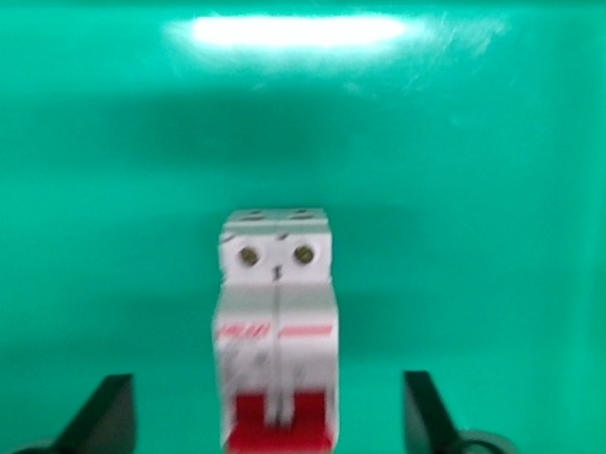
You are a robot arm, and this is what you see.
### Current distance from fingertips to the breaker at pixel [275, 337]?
1.7cm

